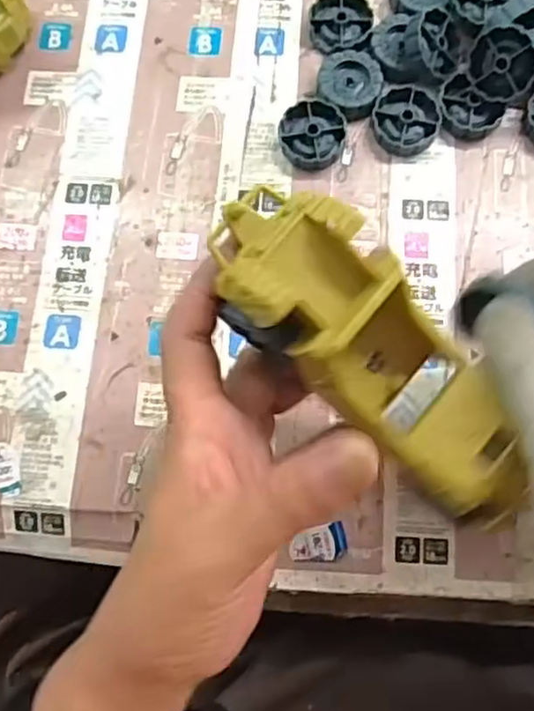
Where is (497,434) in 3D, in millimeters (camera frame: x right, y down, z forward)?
(94, 32, 266)

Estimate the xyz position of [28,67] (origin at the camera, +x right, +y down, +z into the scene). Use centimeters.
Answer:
(-14.8, -17.9, 42.3)

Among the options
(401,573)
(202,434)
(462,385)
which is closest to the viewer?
(202,434)

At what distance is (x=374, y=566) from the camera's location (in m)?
0.338

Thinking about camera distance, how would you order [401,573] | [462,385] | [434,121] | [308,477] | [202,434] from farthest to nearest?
[434,121] → [401,573] → [462,385] → [202,434] → [308,477]

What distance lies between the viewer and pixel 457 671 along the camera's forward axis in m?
0.369

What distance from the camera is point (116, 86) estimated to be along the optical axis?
414mm

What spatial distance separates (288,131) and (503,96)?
0.126 metres

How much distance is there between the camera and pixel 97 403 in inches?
14.42

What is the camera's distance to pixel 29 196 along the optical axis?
40.1 cm

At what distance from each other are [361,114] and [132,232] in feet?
0.497

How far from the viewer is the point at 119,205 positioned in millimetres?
394

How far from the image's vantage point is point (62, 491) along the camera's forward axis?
35.8cm

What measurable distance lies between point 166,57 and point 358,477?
1.036 feet

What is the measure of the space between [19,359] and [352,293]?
0.214m

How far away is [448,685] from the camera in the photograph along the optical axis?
36.8cm

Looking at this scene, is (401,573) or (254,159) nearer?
(401,573)

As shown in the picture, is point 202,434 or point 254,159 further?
point 254,159

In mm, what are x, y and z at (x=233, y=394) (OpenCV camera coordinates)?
(-14, 17, 283)

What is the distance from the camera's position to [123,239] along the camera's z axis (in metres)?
0.388

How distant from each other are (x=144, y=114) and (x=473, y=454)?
11.09 inches

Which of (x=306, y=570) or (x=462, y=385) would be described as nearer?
(x=462, y=385)

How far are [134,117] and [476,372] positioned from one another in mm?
263
